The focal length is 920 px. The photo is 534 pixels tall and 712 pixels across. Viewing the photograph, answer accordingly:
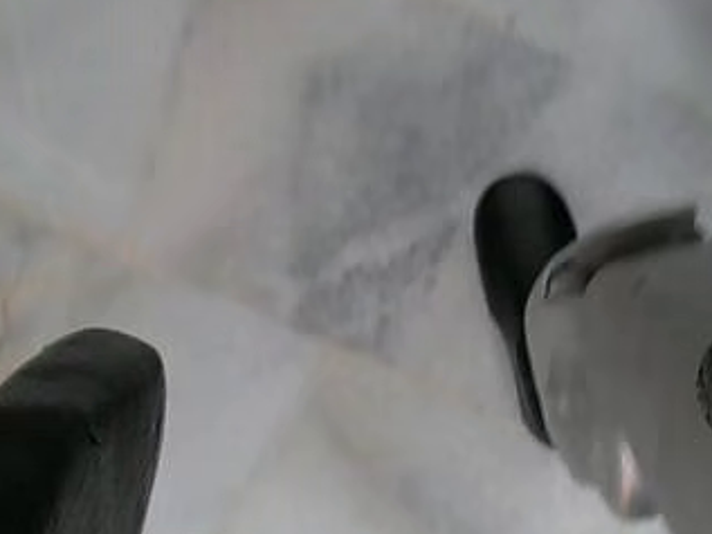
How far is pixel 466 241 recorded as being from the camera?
0.62 meters

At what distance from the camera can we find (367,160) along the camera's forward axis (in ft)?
2.03

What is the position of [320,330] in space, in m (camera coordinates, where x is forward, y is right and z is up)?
(0.631, -0.024, -0.046)

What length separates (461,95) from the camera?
1.998 feet

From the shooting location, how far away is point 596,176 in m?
0.61

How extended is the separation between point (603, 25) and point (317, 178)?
21.5 centimetres

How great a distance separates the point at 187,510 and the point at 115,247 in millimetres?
195

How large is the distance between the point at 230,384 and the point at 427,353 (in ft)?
0.46

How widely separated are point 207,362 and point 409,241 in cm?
16.6

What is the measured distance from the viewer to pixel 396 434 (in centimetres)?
63.4

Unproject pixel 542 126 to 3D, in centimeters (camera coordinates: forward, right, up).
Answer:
(60.7, 12.5, 9.3)

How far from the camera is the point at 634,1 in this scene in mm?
596

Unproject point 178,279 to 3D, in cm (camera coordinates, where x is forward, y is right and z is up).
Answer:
(63.4, -12.3, -1.0)

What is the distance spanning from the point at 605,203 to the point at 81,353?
557mm

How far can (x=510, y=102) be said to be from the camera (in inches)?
23.91

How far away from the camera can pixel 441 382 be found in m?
0.63

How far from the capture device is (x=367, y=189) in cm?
62.0

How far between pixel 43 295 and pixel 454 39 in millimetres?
336
